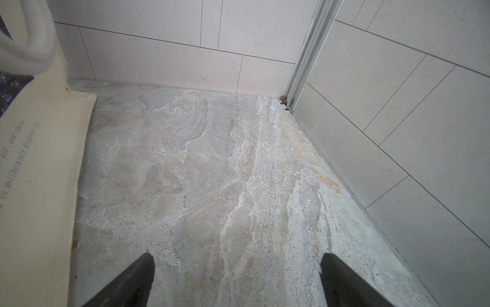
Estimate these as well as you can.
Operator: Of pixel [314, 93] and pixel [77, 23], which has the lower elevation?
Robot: pixel [314, 93]
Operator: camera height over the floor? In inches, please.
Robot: 7.0
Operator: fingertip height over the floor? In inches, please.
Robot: 3.1
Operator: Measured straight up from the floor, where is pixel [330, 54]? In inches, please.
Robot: 4.5
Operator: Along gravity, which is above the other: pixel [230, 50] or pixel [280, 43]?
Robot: pixel [280, 43]
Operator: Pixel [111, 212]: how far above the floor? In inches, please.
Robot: 0.0
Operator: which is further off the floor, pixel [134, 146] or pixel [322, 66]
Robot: pixel [322, 66]
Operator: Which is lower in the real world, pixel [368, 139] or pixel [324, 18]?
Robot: pixel [368, 139]
